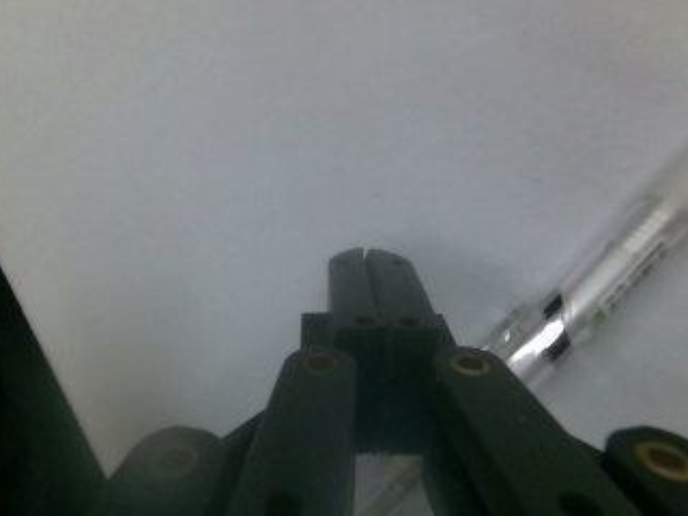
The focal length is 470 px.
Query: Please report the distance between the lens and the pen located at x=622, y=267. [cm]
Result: 11 cm
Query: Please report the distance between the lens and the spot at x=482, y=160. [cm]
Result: 13 cm
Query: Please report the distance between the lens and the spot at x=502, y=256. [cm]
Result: 12 cm
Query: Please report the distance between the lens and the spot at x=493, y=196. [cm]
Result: 12 cm
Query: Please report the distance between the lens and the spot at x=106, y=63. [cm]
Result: 17 cm
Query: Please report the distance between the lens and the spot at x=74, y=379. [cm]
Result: 13 cm
